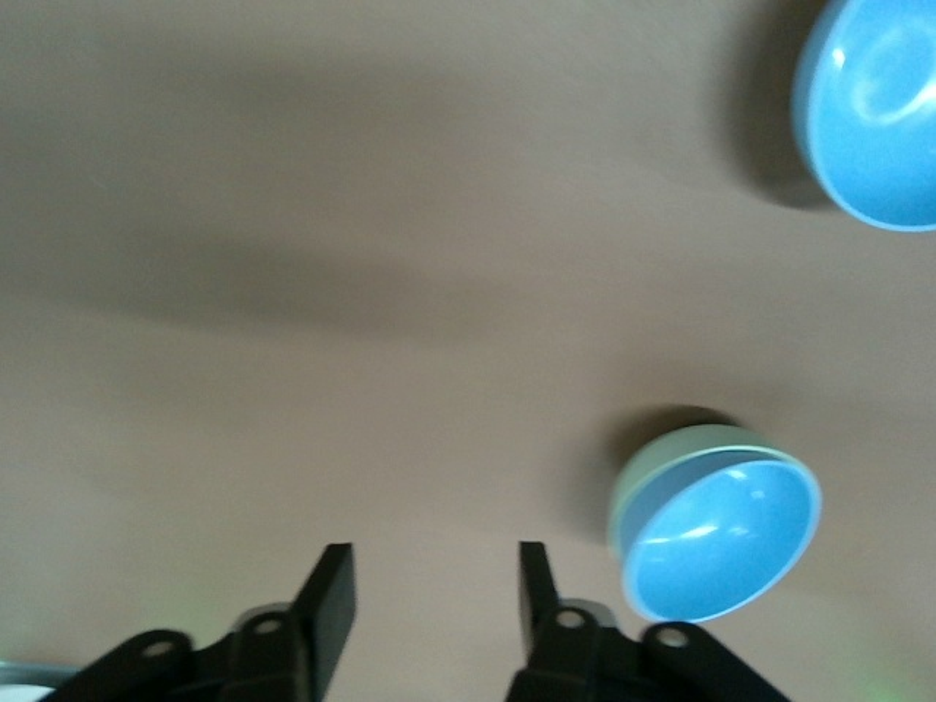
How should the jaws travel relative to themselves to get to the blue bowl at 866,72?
right: 0.202m, up: 0.191m, forward: 0.127m
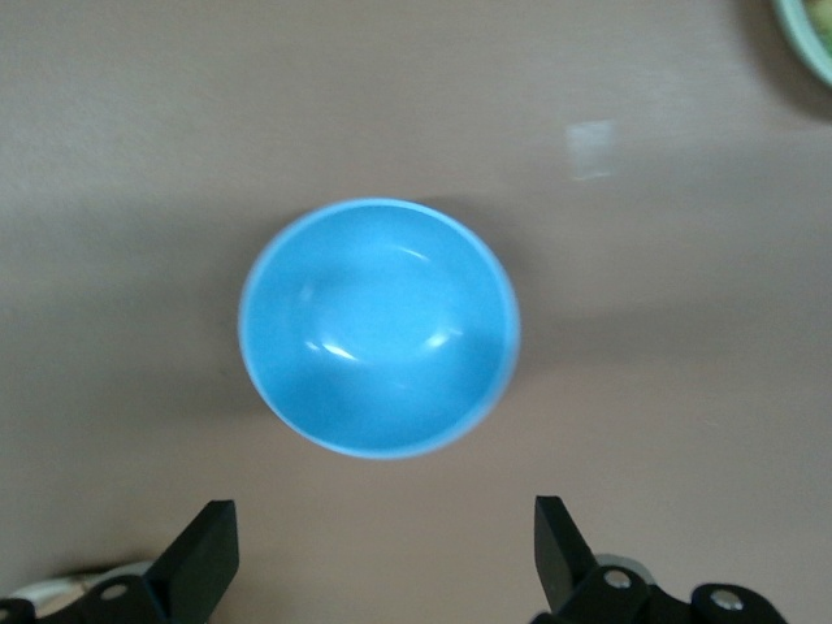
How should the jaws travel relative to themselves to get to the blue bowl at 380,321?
left: 0.013m, up: 0.049m, forward: 0.128m
